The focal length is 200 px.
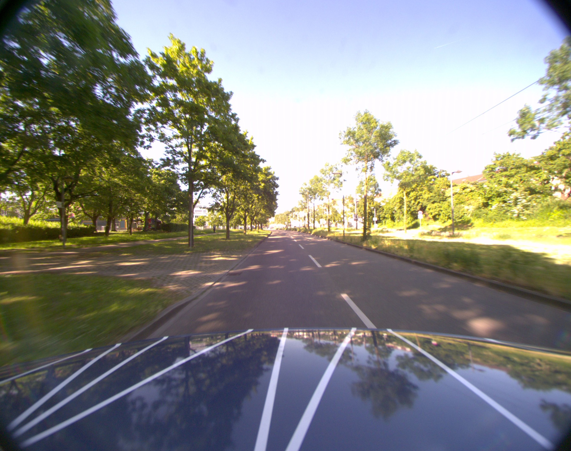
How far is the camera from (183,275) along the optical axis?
23.6 feet

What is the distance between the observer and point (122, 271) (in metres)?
7.45

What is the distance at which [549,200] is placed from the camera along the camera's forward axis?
838 inches

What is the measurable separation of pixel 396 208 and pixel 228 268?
5225cm

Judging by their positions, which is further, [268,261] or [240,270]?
[268,261]

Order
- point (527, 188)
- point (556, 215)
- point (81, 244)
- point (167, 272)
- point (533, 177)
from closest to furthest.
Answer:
point (167, 272) → point (81, 244) → point (556, 215) → point (527, 188) → point (533, 177)

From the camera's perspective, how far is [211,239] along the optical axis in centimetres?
2103

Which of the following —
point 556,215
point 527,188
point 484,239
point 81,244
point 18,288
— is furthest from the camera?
point 527,188

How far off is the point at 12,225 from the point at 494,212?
54546 millimetres

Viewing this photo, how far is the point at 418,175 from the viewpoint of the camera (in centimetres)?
2194

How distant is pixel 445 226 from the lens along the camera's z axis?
3245 centimetres

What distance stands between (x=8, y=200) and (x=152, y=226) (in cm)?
2933

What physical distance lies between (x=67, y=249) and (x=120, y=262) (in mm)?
6838

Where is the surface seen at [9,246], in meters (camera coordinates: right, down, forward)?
(-20.97, 1.40, 15.15)

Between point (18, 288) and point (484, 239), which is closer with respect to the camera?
point (18, 288)

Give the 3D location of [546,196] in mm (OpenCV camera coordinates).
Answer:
(29866, -3647, 23072)

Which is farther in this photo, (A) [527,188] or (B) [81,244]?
(A) [527,188]

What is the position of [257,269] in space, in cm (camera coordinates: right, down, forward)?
(-119, 167, 812)

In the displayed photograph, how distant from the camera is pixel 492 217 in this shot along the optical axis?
84.1ft

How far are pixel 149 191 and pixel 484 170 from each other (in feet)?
166

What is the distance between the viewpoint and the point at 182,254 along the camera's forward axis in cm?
1120

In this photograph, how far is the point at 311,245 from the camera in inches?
624

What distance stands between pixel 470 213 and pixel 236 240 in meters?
33.9
